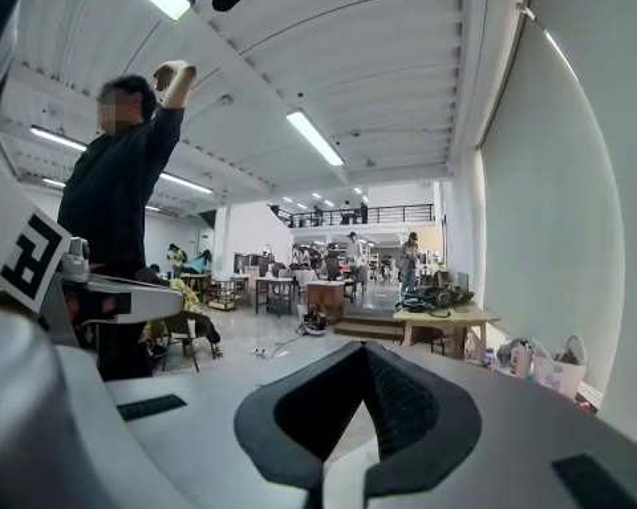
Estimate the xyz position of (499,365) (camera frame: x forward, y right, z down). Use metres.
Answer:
(0.928, 1.170, 0.785)

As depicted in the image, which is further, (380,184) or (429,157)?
(380,184)

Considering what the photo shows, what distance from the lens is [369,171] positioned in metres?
3.38

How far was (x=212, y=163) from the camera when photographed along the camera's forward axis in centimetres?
332.6

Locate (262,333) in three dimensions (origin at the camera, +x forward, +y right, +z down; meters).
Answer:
(3.070, -0.892, 1.206)

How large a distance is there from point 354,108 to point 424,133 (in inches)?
38.31

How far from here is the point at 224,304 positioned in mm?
4383

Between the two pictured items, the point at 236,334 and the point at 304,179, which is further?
the point at 304,179

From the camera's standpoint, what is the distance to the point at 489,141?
1.37 meters

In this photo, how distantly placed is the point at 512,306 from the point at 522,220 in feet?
2.32

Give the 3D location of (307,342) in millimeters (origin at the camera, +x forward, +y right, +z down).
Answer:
(2713, -183, 1210)

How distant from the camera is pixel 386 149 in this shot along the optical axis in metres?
2.63

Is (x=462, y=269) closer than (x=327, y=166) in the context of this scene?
Yes

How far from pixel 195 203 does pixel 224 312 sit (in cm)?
299.0

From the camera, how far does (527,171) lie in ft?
2.72

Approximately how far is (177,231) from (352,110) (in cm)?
547.5

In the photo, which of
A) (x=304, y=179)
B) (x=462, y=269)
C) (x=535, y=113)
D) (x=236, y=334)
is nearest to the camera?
(x=535, y=113)

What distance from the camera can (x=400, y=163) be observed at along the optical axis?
9.838ft

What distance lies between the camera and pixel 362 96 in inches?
66.33

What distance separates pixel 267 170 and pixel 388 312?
3.44 metres

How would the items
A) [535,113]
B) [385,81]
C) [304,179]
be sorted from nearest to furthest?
1. [535,113]
2. [385,81]
3. [304,179]

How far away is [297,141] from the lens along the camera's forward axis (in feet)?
8.75

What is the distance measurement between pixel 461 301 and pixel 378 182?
8.175ft
